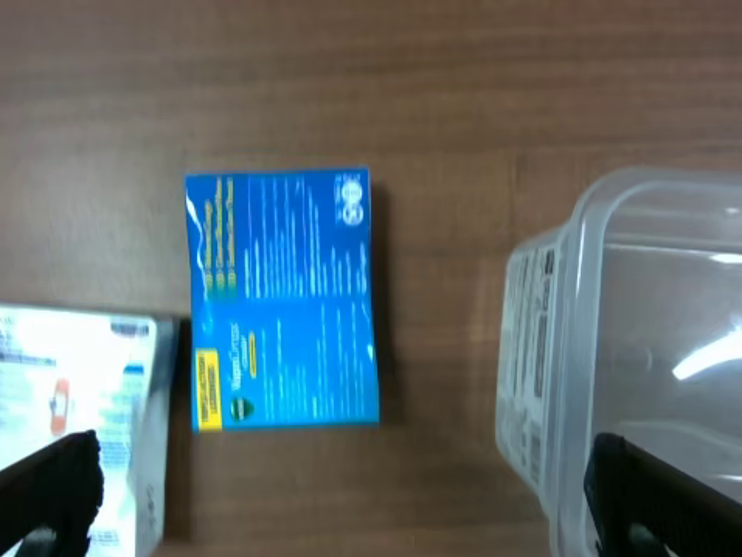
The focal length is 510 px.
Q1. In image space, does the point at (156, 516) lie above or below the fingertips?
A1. below

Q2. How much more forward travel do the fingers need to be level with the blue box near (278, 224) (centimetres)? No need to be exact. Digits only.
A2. 14

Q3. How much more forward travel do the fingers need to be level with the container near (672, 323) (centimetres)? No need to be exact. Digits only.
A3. 14

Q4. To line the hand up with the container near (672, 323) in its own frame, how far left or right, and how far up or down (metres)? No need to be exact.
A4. right: 0.16, then down: 0.06

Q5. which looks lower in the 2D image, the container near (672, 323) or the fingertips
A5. the fingertips

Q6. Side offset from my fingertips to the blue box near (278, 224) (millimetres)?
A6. left: 29

